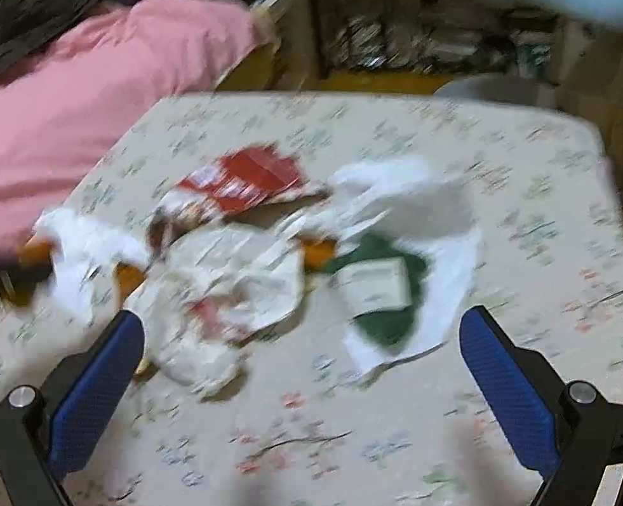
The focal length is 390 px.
Operator: How far is the black garment seen at (35, 8) from me, looking through this camera, in m?
Robot: 0.572 meters
Operator: Can you see whether the table seen at (365, 478) or the pink duvet seen at (16, 135) is farther from the camera?
Robot: the pink duvet
Operator: What depth would a depth sensor at the camera report for the spot at pixel (583, 133), in m?
Robot: 0.329 meters
Operator: Determine the distance from the pink duvet seen at (16, 135) to the table seen at (365, 478). Give it in m.
Robot: 0.483 meters
